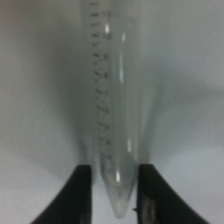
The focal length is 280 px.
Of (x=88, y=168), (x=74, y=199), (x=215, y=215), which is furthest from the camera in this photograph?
(x=215, y=215)

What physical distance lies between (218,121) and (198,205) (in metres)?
0.043

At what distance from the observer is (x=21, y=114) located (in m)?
0.119

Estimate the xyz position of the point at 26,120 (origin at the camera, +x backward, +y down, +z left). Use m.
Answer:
(-0.120, 0.004, 0.036)

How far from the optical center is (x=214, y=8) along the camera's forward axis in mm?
107

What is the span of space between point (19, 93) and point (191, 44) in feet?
0.233

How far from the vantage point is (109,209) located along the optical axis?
135mm

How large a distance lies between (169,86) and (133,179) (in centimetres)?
4.5

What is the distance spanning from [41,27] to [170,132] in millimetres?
68

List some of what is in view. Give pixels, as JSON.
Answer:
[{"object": "test tube", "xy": [114, 84]}]

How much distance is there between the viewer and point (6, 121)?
12.0 cm

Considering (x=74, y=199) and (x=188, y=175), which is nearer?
(x=74, y=199)

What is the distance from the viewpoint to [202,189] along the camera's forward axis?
5.26 inches

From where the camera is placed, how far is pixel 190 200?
0.135 m

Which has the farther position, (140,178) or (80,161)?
(80,161)

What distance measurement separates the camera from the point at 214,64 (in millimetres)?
114

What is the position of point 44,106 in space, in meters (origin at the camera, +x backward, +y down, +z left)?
(-0.118, -0.002, 0.028)

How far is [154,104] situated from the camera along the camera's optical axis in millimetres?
119
